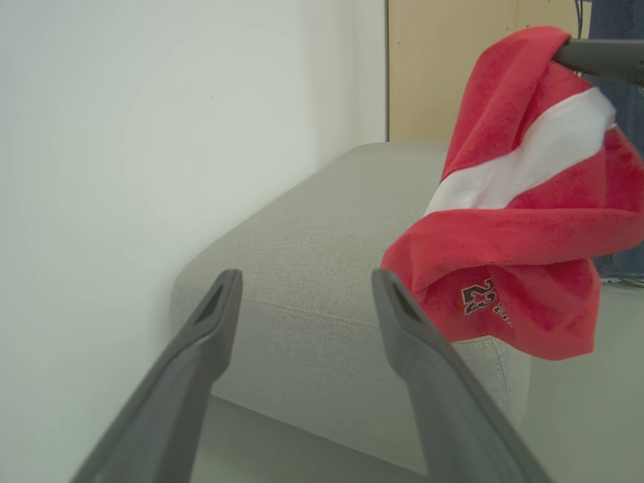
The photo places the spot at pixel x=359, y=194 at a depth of 730 millimetres.
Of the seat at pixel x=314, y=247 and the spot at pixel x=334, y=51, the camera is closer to the seat at pixel x=314, y=247.
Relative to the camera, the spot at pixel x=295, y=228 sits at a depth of 593 millimetres.
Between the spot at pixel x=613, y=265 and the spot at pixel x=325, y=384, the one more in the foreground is the spot at pixel x=325, y=384.
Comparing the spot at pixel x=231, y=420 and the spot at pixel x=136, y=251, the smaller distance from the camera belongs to the spot at pixel x=136, y=251.
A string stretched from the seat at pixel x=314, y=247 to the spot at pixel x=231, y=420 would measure 420 millimetres.
